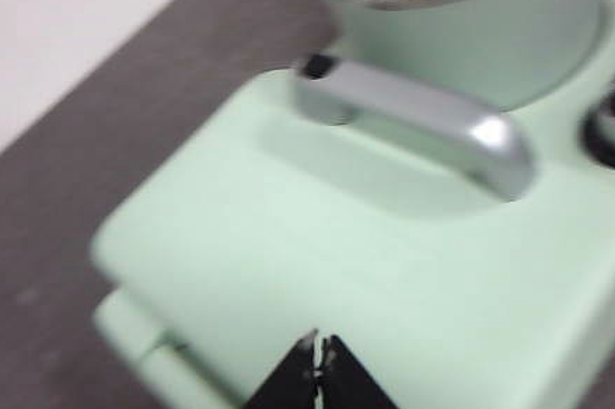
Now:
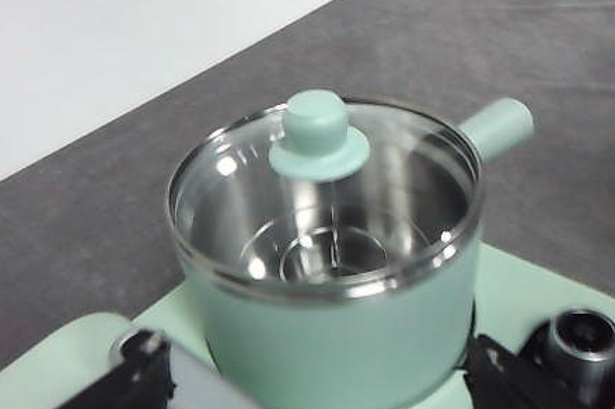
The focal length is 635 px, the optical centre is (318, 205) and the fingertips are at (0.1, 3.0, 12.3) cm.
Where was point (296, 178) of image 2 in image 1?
out of view
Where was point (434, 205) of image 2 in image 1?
out of view
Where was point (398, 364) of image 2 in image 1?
[536, 49]
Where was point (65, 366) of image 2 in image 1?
[256, 108]
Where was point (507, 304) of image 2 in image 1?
out of view
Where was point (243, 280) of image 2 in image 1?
out of view
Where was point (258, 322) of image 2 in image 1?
[410, 29]
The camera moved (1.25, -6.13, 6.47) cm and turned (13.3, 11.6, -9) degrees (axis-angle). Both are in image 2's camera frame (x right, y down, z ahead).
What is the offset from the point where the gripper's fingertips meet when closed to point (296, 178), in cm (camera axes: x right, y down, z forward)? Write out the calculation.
Match in image 1: out of view, so can't triangulate
Depth ≈ 30.2 cm
Right of the camera = (x − centre x) × depth / focal length = (296 − 318) × 30.2 / 635 = -1.0 cm
Down from the camera = (y − centre y) × depth / focal length = (178 − 205) × 30.2 / 635 = -1.3 cm
Offset = (right, down, depth) − fingertips = (-1.0, -1.3, 30.2) − (0.1, 3.0, 12.3) = (-1.1, -4.3, 17.9) cm
Is that point where the fingertips would close? no
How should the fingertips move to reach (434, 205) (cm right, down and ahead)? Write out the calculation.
Match in image 1: out of view, so can't triangulate
Depth ≈ 33.5 cm
Right of the camera = (x − centre x) × depth / focal length = (434 − 318) × 33.5 / 635 = 6.1 cm
Down from the camera = (y − centre y) × depth / focal length = (205 − 205) × 33.5 / 635 = 0.0 cm
Offset = (right, down, depth) − fingertips = (6.1, 0.0, 33.5) − (0.1, 3.0, 12.3) = (6.0, -3.0, 21.2) cm
Is that point where the fingertips would close? no
